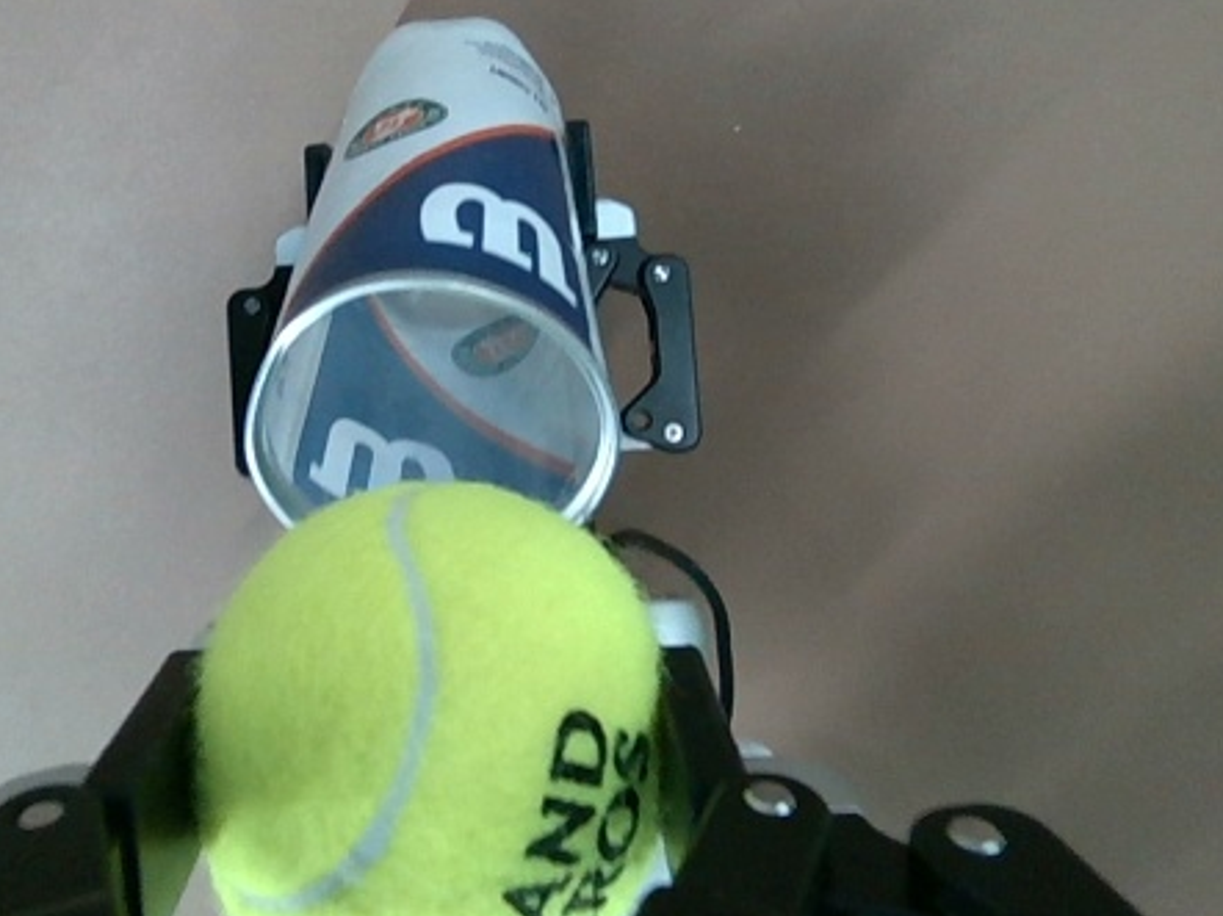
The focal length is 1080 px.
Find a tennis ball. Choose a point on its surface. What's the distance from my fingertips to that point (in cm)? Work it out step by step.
Where the fingertips would meet: pixel (433, 690), depth ≈ 16.4 cm
Tennis ball: pixel (427, 690), depth ≈ 12.5 cm
Forward = object depth - fingertip depth = 12.5 - 16.4 = -3.9 cm
Right of the fingertips ≈ 0.2 cm
Down from the fingertips ≈ -1.4 cm
Straight-line distance = √(forward² + right² + down²) = √((-3.9)² + 0.2² + (-1.4)²) = 4.1 cm
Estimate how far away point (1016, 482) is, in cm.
49.8
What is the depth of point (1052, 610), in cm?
53.9
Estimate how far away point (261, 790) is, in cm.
12.8
